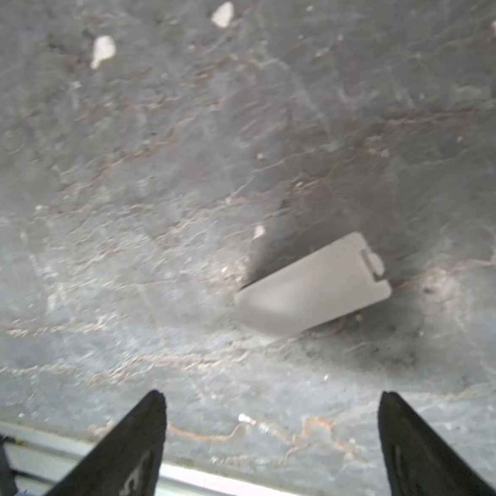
- How wide should I open the fingers to get around the small loose white rectangular cover @ (314, 285)? Roughly is fine. Say it as you would aloud.
- Twenty-five millimetres.
